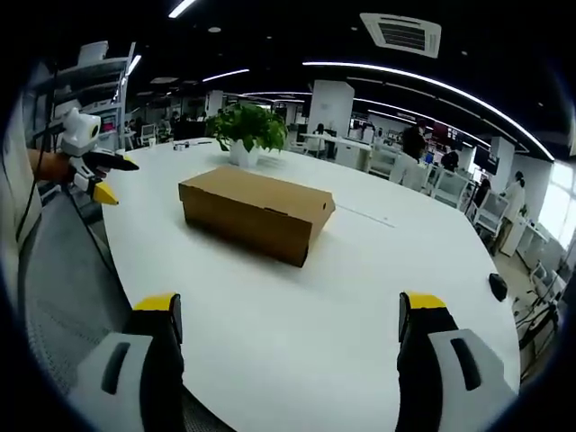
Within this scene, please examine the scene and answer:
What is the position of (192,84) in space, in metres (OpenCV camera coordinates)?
(-3.257, -4.325, 4.669)

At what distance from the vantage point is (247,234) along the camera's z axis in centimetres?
33.7

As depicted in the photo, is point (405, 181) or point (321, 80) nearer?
point (405, 181)

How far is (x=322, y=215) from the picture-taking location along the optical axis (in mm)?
326

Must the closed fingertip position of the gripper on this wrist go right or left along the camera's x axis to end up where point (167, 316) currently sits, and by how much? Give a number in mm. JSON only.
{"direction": "left", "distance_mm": 72}

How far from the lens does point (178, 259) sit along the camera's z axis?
0.29 meters

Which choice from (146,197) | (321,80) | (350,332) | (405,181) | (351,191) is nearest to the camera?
(350,332)

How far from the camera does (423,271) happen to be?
329 mm

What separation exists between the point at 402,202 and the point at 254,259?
0.68 m

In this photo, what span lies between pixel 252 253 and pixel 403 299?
28.6cm

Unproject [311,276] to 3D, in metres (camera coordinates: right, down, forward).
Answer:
(0.038, 0.107, 0.305)

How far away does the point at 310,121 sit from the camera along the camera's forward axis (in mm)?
5386

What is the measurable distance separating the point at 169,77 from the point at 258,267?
673.5 cm

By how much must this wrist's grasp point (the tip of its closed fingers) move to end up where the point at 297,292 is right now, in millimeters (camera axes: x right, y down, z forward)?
(1, 67, 143)

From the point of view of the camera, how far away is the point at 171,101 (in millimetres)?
4649

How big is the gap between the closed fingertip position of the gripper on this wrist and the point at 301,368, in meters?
0.13

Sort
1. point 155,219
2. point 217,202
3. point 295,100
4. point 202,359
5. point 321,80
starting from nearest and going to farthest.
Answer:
point 202,359
point 217,202
point 155,219
point 321,80
point 295,100

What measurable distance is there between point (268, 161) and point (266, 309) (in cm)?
85.0

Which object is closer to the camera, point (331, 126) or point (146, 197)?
point (146, 197)

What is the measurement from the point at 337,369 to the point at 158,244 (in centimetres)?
37.3

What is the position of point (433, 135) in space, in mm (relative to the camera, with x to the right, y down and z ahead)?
(2315, -1244, 2207)

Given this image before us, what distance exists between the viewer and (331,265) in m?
0.34

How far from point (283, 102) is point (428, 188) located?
5.09 metres

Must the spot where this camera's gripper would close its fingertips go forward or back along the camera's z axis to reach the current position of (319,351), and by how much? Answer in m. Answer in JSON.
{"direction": "forward", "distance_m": 0.058}

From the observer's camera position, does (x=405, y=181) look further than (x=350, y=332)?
Yes

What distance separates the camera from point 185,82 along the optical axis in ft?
14.89

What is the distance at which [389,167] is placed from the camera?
2.65 meters
